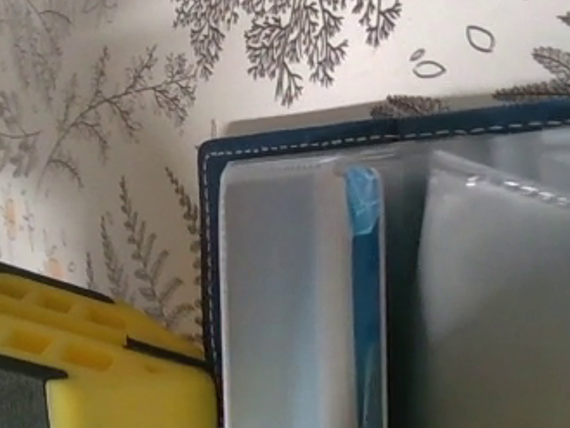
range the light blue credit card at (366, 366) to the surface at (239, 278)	3.8 cm.
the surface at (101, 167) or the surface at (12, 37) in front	The surface at (101, 167).
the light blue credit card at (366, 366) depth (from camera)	10.0 cm.
